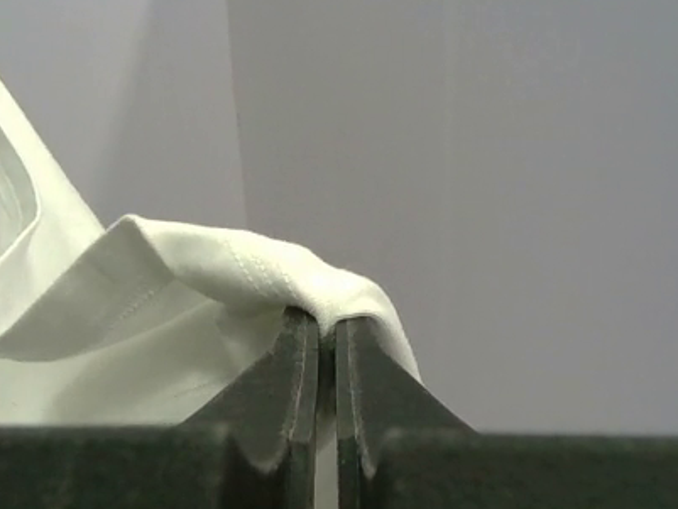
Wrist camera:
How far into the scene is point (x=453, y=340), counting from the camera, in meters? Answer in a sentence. The depth of point (x=453, y=340) is 0.841 meters.
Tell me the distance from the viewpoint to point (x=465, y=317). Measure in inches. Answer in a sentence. The distance from the camera to point (x=465, y=317) is 32.2 inches.
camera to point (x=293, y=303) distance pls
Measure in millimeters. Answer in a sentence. In this image, the depth of point (x=293, y=303) is roughly 133 millimeters.
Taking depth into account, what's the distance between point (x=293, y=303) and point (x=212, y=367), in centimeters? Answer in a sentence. Between point (x=293, y=303) and point (x=212, y=367), the distance is 4.2 centimeters.
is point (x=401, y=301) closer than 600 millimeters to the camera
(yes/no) no
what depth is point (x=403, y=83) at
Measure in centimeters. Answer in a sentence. The distance from the camera to point (x=403, y=83) is 78.8 centimeters.
